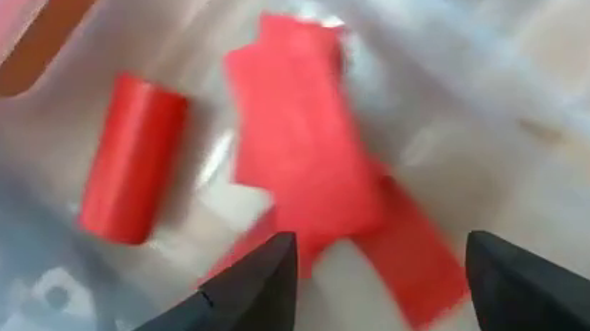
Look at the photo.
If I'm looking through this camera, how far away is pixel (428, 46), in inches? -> roughly 7.2 in
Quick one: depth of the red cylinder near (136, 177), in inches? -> roughly 7.7 in
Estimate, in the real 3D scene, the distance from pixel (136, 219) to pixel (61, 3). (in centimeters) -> roughly 10.0 cm
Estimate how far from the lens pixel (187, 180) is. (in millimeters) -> roughly 211 mm
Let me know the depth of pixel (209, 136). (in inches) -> roughly 8.1 in
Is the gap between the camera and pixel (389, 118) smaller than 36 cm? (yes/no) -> yes
